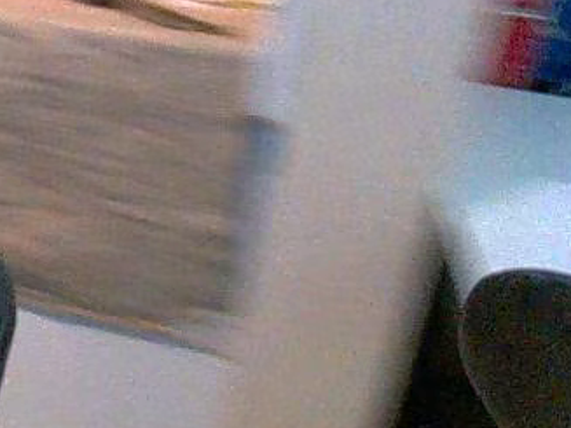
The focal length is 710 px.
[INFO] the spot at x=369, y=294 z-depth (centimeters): 42.6
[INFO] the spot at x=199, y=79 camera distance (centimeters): 39.2
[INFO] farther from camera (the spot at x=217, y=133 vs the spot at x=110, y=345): spot at x=110, y=345
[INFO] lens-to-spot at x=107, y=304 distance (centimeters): 45.2
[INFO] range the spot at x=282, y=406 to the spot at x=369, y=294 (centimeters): 9.9
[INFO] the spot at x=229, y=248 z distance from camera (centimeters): 42.5
